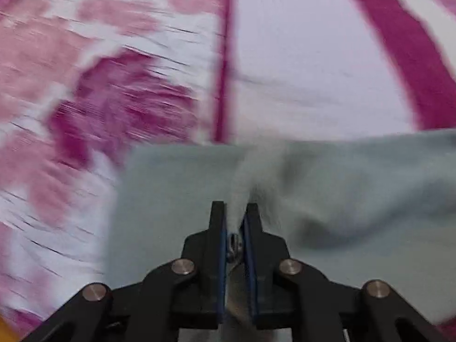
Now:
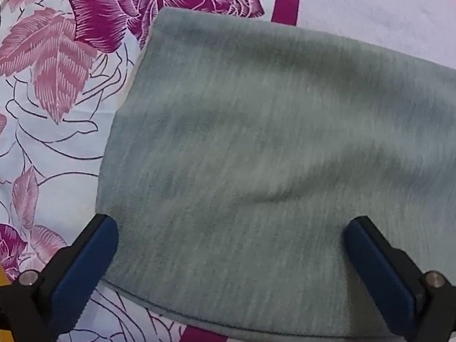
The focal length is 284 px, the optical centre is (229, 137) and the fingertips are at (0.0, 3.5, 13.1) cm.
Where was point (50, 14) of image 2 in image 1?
[29, 135]
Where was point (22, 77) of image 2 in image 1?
[18, 194]
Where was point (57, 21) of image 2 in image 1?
[36, 143]
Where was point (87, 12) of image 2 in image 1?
[59, 133]
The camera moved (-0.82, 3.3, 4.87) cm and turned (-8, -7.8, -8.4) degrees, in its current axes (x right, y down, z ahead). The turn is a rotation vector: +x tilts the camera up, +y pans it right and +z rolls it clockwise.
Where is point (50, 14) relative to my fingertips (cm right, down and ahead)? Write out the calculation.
Match in image 1: (29, 135)
Lens distortion: too large to triangulate
Depth by eye ≈ 14.6 cm
Right of the camera ≈ -11.7 cm
Down from the camera ≈ -8.0 cm
Offset = (right, down, depth) - fingertips = (-11.7, -8.0, 14.6) - (0.0, 3.5, 13.1) = (-11.7, -11.5, 1.5) cm
Is that point where the fingertips would close? no
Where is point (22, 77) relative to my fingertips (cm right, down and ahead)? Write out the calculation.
Match in image 1: (18, 194)
Lens distortion: too large to triangulate
Depth by eye ≈ 13.9 cm
Right of the camera ≈ -12.8 cm
Down from the camera ≈ -3.7 cm
Offset = (right, down, depth) - fingertips = (-12.8, -3.7, 13.9) - (0.0, 3.5, 13.1) = (-12.8, -7.2, 0.8) cm
Is that point where the fingertips would close? no
